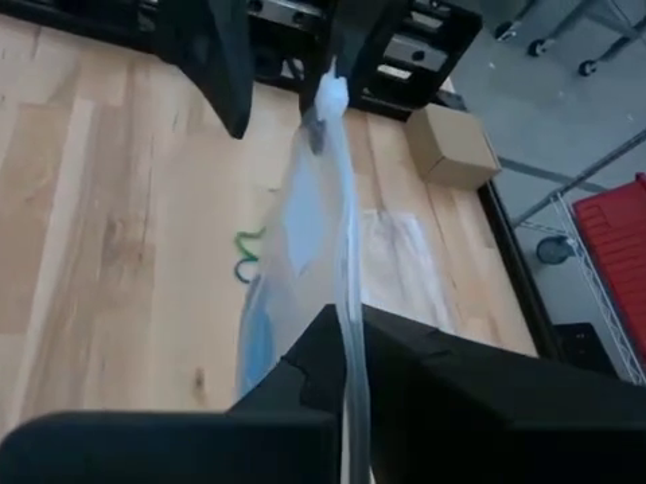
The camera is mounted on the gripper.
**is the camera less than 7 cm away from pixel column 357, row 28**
no

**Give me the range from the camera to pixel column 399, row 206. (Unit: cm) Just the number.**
56.6

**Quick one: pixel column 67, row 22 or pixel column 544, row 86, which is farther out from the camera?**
pixel column 544, row 86

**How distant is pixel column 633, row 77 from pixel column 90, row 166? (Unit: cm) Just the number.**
481.9

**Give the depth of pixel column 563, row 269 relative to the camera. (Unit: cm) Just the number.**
194.1

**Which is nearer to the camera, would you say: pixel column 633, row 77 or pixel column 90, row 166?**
pixel column 90, row 166

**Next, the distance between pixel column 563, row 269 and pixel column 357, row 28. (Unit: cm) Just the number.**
205.6

